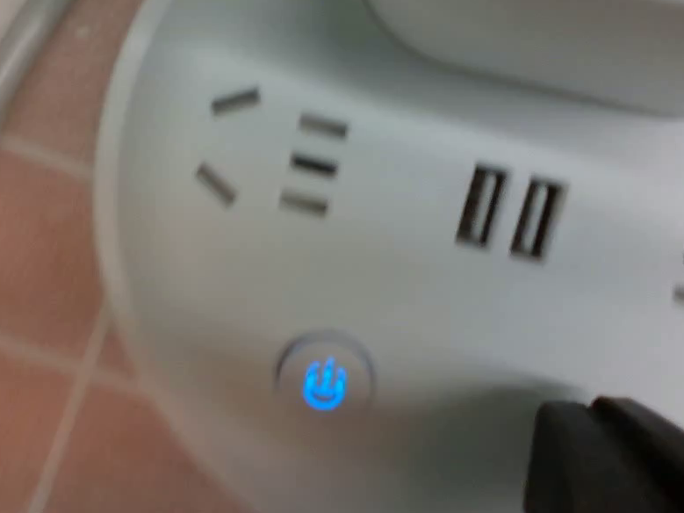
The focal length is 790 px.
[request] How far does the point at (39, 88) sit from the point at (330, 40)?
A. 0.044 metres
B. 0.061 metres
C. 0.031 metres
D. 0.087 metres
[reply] B. 0.061 metres
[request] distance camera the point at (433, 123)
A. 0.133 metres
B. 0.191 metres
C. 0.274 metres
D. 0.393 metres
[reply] A. 0.133 metres
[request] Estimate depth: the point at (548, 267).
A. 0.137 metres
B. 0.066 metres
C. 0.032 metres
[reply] A. 0.137 metres
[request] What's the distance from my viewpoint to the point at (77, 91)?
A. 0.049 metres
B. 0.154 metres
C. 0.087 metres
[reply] B. 0.154 metres
